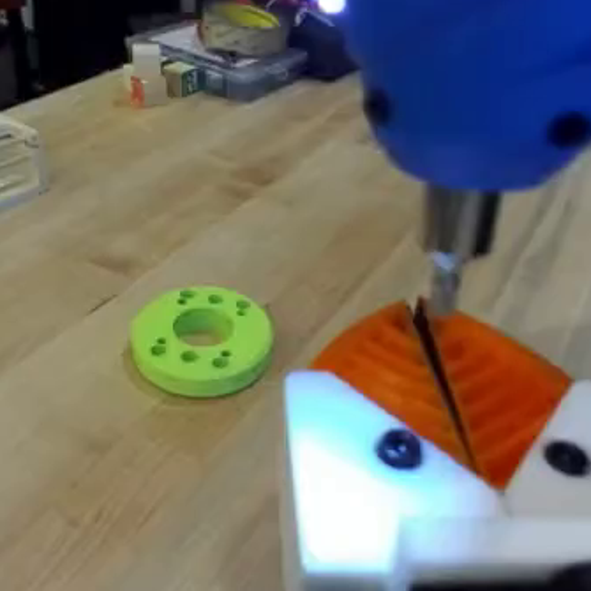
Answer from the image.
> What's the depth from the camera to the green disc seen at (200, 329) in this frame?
About 0.419 metres.
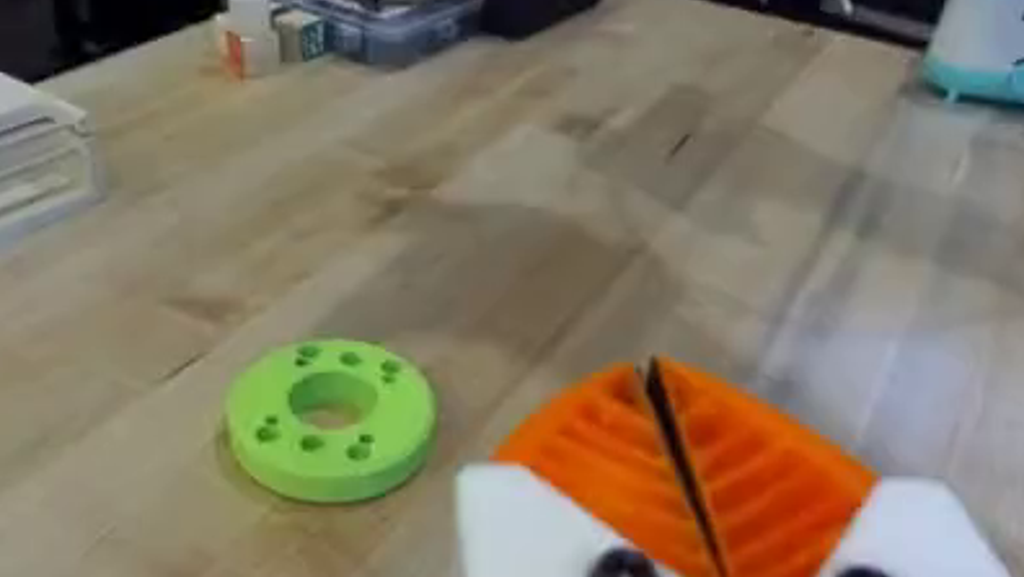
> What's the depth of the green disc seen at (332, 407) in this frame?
About 0.417 metres.
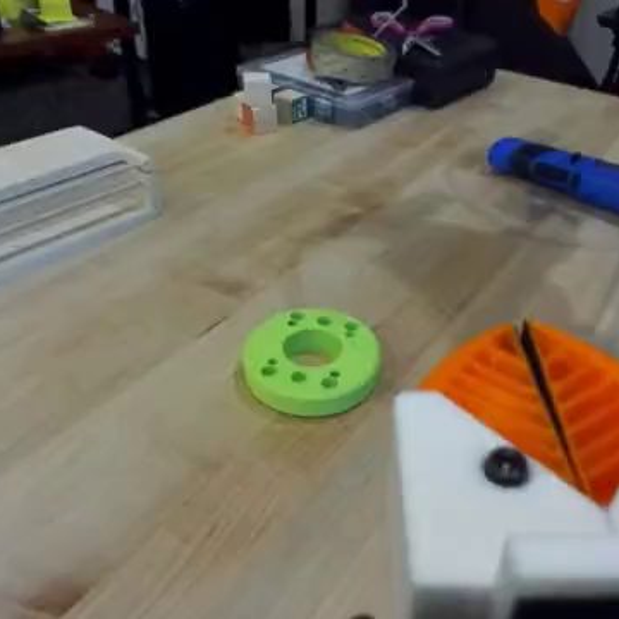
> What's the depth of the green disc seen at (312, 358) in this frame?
About 0.416 metres.
